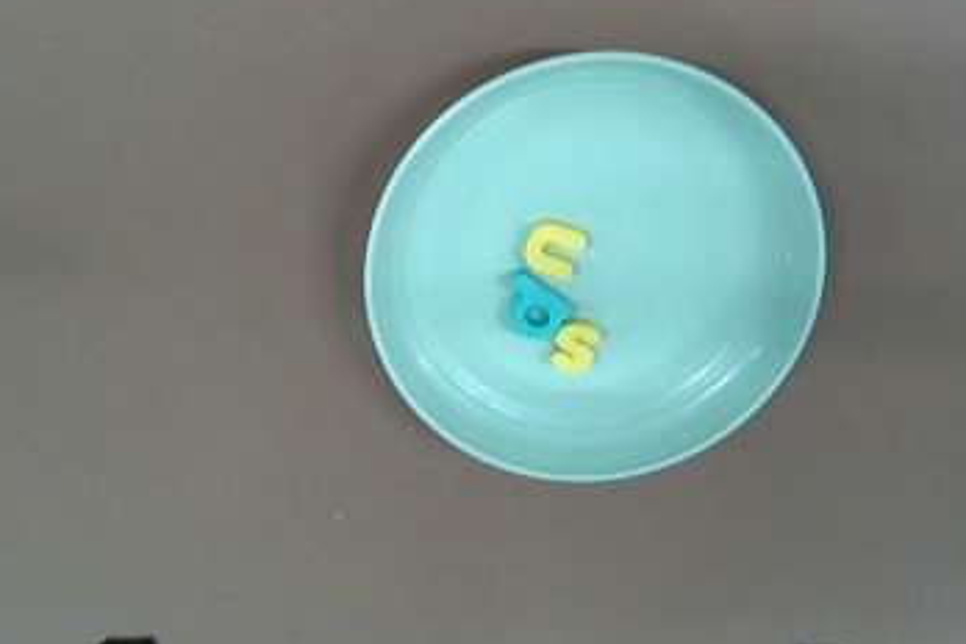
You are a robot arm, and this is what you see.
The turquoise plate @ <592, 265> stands 2.0 cm high.
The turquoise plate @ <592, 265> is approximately 19.7 cm in width.
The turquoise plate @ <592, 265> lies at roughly 47.9 cm from the camera.
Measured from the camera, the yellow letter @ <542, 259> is 46.8 cm away.
